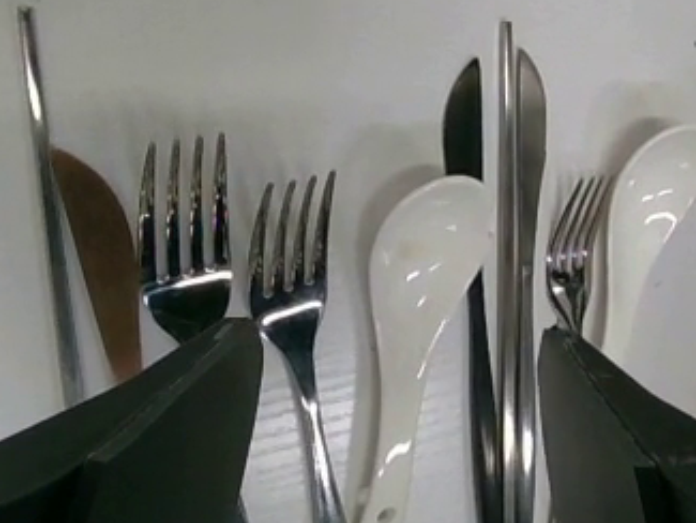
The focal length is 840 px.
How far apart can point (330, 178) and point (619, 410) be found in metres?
0.17

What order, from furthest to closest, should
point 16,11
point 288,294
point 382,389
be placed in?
point 382,389
point 288,294
point 16,11

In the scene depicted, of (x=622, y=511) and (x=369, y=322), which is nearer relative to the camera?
(x=622, y=511)

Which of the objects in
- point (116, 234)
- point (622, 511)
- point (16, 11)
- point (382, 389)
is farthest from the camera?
point (382, 389)

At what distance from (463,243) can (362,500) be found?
0.10 metres

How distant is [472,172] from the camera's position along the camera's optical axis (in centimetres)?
28.6

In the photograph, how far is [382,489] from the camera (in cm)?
29.1

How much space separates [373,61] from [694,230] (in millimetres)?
170

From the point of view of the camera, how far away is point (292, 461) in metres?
0.28

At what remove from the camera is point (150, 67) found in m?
0.23

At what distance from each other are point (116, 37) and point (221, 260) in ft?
0.22

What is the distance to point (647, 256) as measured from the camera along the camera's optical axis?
12.84 inches

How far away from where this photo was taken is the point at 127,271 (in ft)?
0.78

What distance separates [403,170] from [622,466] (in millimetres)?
195

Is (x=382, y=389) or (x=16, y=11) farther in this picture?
(x=382, y=389)

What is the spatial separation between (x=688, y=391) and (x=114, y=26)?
282 mm

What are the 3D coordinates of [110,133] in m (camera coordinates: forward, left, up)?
(0.229, 0.063, 0.034)

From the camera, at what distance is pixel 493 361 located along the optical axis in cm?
30.7

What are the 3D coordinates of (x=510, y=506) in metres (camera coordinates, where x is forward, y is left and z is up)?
(0.322, -0.063, -0.095)

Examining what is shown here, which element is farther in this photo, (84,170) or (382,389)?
(382,389)

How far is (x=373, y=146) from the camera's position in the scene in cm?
26.6

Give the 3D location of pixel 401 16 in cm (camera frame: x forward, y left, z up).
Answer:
(26.1, -1.7, 7.7)

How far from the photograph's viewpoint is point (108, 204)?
231 mm
